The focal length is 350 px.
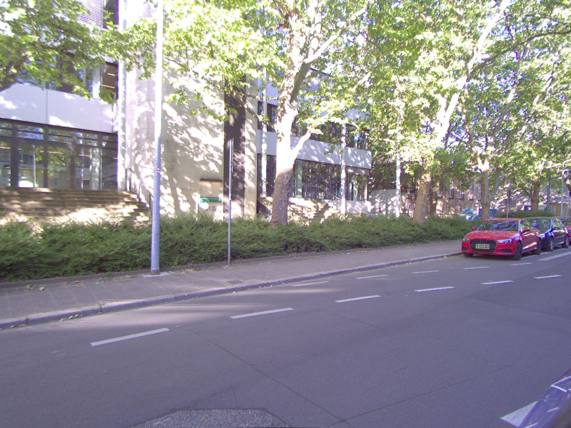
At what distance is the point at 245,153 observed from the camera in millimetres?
19388

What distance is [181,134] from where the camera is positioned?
16.9 metres

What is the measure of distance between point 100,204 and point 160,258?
740 cm

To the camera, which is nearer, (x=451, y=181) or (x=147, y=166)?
(x=147, y=166)

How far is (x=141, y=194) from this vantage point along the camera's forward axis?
16.4 metres

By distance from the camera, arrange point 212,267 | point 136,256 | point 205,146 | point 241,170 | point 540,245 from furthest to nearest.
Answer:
point 241,170 → point 205,146 → point 540,245 → point 212,267 → point 136,256

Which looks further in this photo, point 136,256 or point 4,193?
point 4,193

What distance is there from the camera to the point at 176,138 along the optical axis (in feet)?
54.9

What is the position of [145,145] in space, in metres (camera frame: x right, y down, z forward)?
(-6.54, -3.06, 16.36)

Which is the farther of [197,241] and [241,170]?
[241,170]

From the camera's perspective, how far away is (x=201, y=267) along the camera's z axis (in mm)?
8710

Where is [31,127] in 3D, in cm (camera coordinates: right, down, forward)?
(-1523, -499, 2084)

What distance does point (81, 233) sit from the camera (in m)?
7.98

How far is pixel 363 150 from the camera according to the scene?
112 ft

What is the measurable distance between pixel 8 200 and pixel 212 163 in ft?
28.0

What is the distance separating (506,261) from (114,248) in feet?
37.8

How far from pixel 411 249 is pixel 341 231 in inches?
118

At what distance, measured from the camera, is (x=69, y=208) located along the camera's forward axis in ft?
43.2

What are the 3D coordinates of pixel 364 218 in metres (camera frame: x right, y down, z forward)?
(3.57, 0.18, 16.20)

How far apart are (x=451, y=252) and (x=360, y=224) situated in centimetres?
356

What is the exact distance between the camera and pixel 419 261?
11.7 metres

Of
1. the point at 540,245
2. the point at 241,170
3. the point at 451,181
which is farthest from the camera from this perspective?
the point at 451,181

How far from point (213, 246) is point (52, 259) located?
362 centimetres
